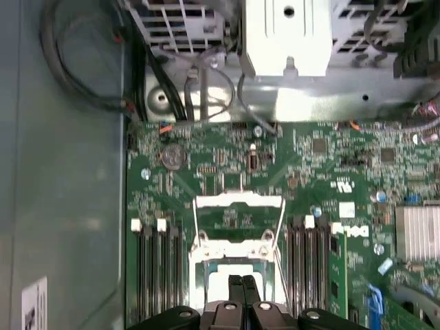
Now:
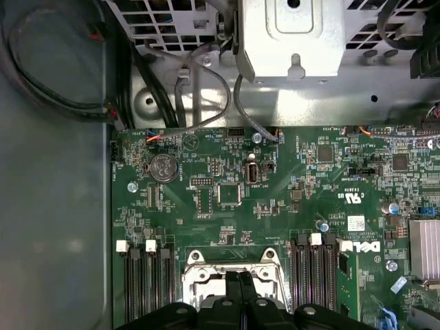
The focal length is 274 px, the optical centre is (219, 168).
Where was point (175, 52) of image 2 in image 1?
[186, 54]
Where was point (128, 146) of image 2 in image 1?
[142, 137]
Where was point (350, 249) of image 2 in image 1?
[341, 232]
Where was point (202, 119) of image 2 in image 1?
[208, 114]
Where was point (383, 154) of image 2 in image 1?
[372, 147]
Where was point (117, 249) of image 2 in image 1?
[132, 228]
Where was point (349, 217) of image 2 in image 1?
[340, 204]
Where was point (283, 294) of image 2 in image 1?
[280, 274]
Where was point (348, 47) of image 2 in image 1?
[340, 50]
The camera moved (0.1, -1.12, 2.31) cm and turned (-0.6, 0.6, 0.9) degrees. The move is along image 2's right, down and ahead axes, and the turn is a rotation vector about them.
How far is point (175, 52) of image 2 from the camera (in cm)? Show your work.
In image 1: (186, 54)
Lens distortion: small
Without the rotation = (186, 54) rotated by (0.6, -0.6, -0.9) degrees = (181, 51)
Disparity in x = 181 - 175 = 6 px, too small to triangulate
Depth ≈ 21.4 cm
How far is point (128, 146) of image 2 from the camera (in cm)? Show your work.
In image 1: (142, 137)
Lens distortion: small
Without the rotation = (142, 137) rotated by (0.6, -0.6, -0.9) degrees = (138, 135)
Disparity in y = 135 - 146 = -11 px
Pixels from centre = 135 - 168 = -33 px
Depth = (focal length · move down - pixels from centre · move ahead) / disparity = (274 · (-1.12) - (-33) · 2.31) / (-11) = (-306.88 - (-76.23)) / (-11) = -230.65 / (-11) = 21.0 cm
